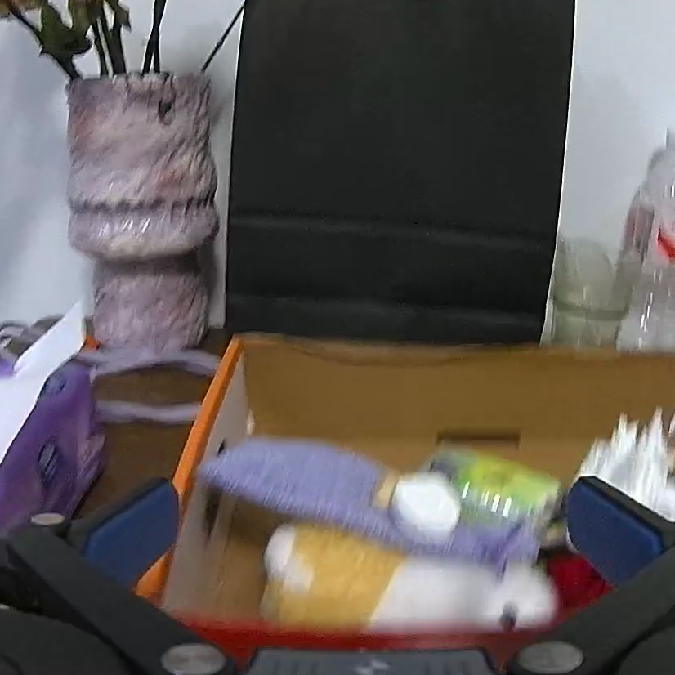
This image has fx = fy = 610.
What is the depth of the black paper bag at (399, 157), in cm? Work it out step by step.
Real size ≈ 25.1 cm
Edges: (232, 147), (562, 168)
Apparent size = √((562 − 232)² + (168 − 147)²) = 331 px
Depth = focal length × real size / apparent size = 610 × 25.1 / 331 = 46.3 cm
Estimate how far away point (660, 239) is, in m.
0.516
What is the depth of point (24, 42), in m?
0.519
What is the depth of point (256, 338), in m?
0.385
